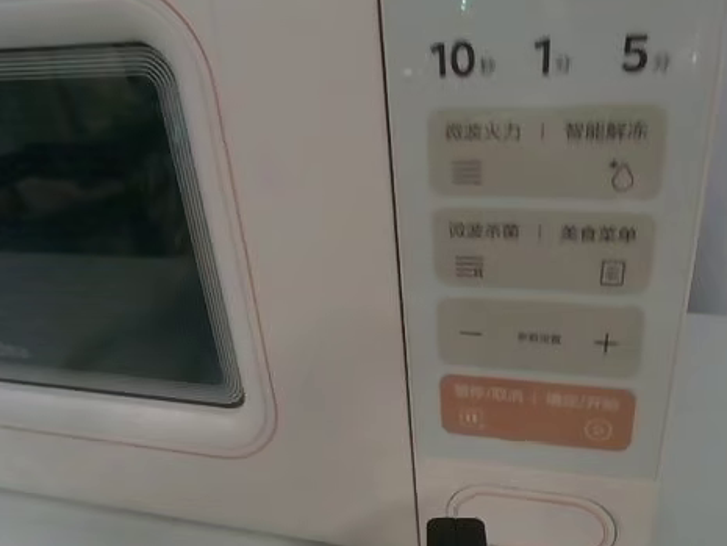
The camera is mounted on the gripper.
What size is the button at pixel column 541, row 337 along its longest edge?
About 5.8 cm

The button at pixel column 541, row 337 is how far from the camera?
About 18.0 cm

